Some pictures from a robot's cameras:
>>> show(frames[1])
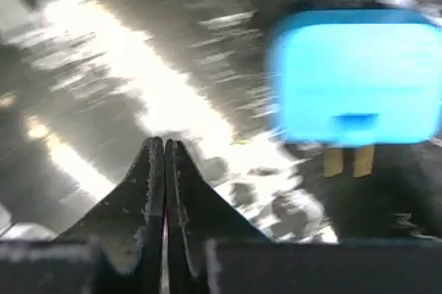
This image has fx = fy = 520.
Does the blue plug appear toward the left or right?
Right
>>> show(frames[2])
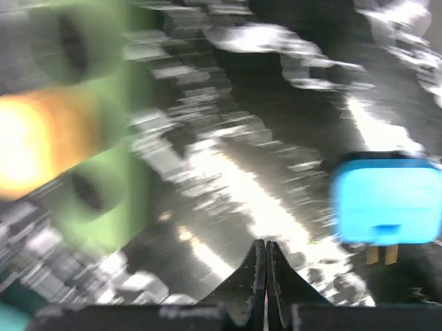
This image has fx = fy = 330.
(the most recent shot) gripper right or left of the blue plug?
Left
